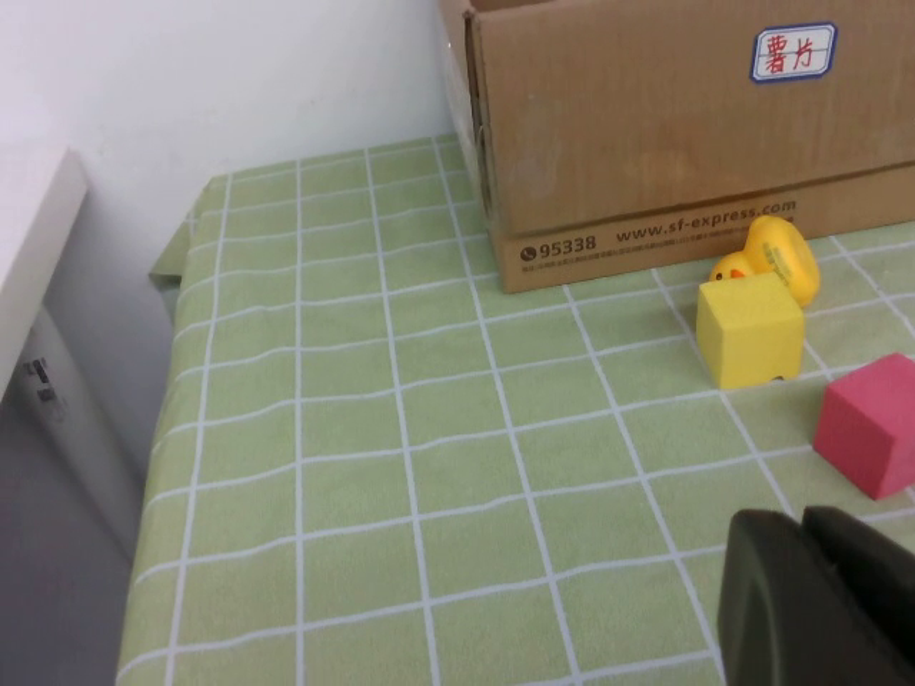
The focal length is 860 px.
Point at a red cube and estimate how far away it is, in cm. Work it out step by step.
Position in the image: (865, 432)
Edge pixels: (864, 368), (864, 490)
Apparent span = 490 - 368 = 122 px
Real span ≈ 4.9 cm
Depth = focal length * real span / apparent span = 860 * 4.9 / 122 = 34.5 cm
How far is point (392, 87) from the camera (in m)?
0.62
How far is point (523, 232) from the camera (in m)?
0.45
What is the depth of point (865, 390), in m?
0.34
